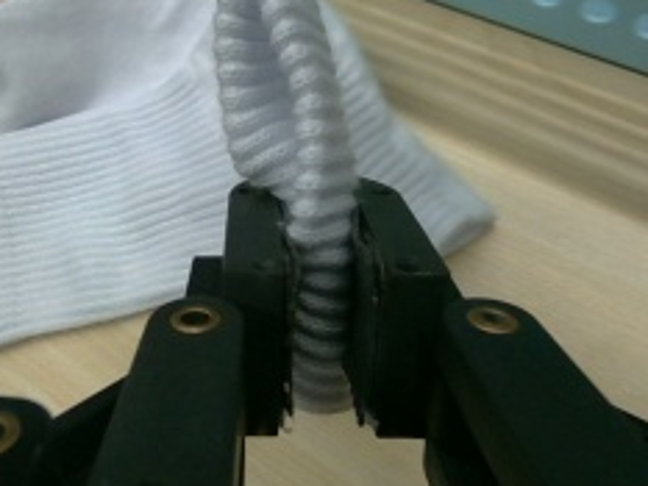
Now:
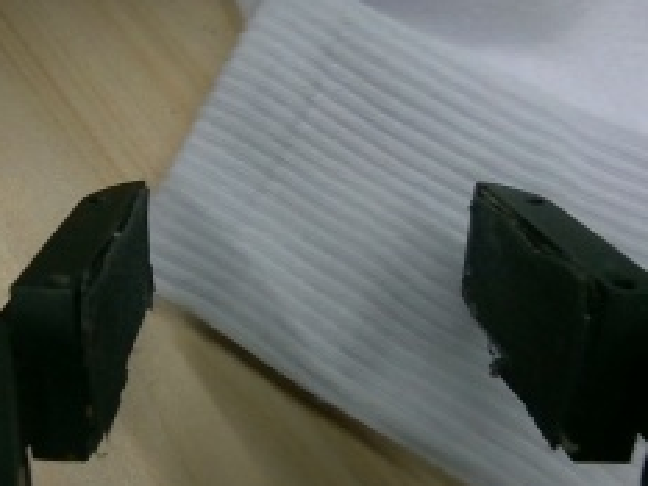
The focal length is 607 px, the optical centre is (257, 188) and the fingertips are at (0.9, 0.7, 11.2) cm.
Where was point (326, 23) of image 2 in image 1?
out of view
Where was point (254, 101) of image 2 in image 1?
out of view
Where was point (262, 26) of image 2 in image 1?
out of view
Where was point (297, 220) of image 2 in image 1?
[39, 254]
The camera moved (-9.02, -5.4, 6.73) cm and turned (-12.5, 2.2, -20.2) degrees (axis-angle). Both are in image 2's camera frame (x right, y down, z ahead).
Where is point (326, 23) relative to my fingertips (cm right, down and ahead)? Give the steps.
Match in image 1: out of view, so can't triangulate
Depth by eye ≈ 14.0 cm
Right of the camera = (x − centre x) × depth / focal length = (326 − 257) × 14.0 / 607 = 1.6 cm
Down from the camera = (y − centre y) × depth / focal length = (23 − 188) × 14.0 / 607 = -3.8 cm
Offset = (right, down, depth) − fingertips = (1.6, -3.8, 14.0) − (0.9, 0.7, 11.2) = (0.7, -4.5, 2.8) cm
If I closed now, would that point be between the fingertips? no
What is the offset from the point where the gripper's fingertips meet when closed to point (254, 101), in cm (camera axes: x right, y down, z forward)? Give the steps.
Match in image 1: out of view, so can't triangulate
Depth by eye ≈ 13.5 cm
Right of the camera = (x − centre x) × depth / focal length = (254 − 257) × 13.5 / 607 = -0.1 cm
Down from the camera = (y − centre y) × depth / focal length = (101 − 188) × 13.5 / 607 = -1.9 cm
Offset = (right, down, depth) − fingertips = (-0.1, -1.9, 13.5) − (0.9, 0.7, 11.2) = (-1.0, -2.6, 2.3) cm
If I closed now, would that point be between the fingertips? no
